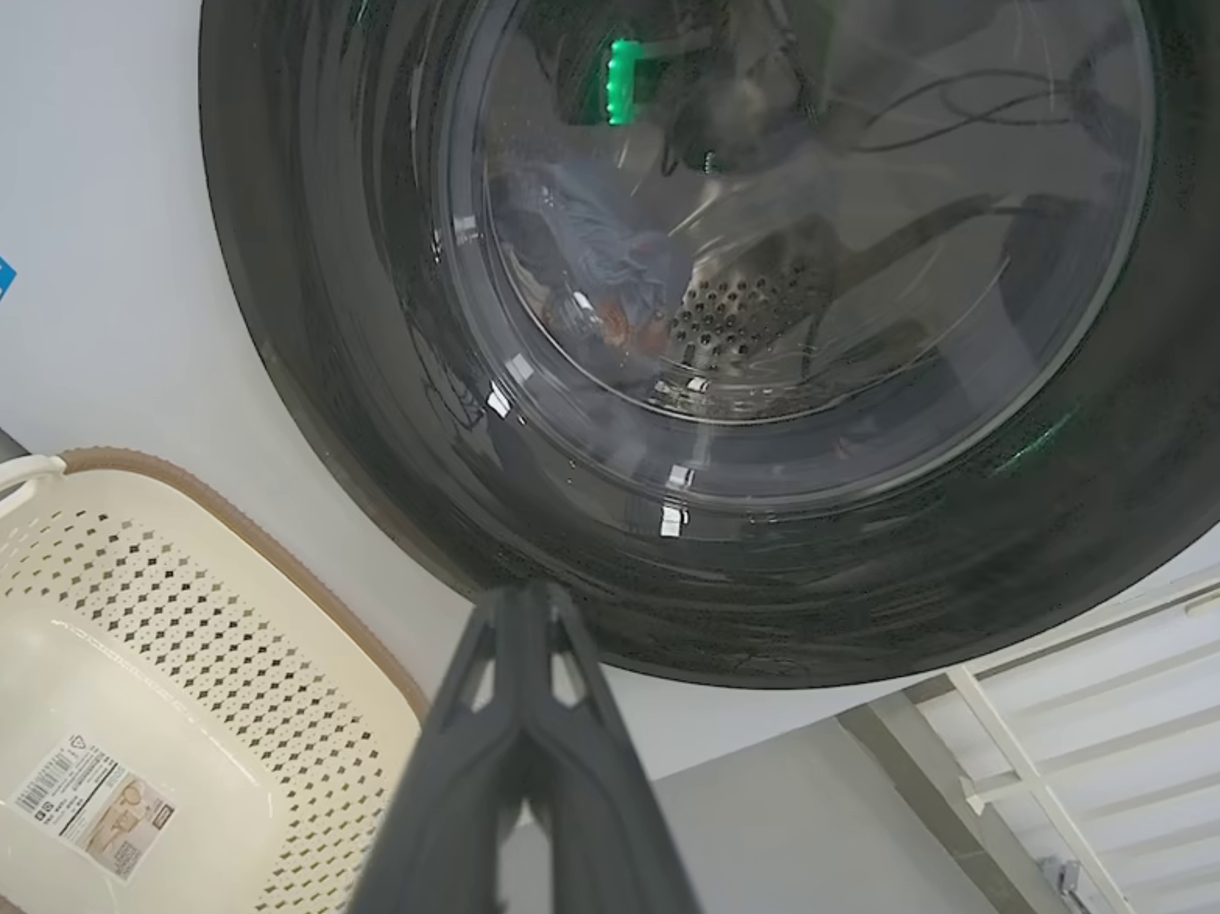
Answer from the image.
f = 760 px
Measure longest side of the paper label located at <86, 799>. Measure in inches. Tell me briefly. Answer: Somewhere around 2.9 inches.
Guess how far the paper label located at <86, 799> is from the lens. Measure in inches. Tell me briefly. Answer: Around 15.9 inches.
